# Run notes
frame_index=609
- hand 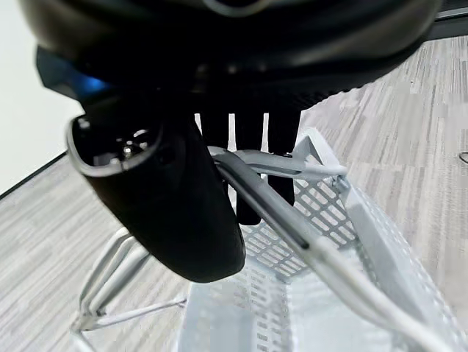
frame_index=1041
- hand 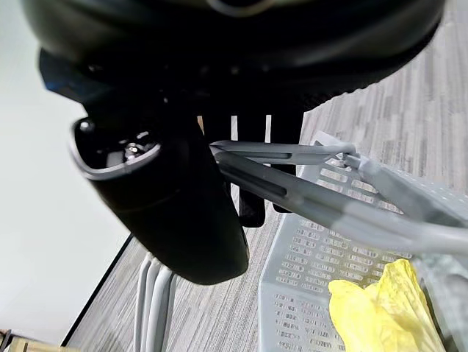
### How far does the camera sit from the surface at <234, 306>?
approx. 92.8cm

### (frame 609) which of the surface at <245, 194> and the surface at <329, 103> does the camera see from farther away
the surface at <329, 103>

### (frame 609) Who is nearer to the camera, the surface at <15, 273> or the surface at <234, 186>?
the surface at <234, 186>

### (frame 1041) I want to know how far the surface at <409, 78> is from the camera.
approx. 96.8cm

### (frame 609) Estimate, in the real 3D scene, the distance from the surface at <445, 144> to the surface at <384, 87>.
approx. 64.0cm

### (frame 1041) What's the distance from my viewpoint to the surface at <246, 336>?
approx. 80.8cm

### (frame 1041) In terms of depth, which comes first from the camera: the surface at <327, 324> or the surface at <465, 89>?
the surface at <327, 324>

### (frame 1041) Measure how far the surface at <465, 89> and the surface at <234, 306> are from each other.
approx. 117.0cm

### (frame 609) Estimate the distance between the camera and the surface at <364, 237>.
approx. 16.1cm

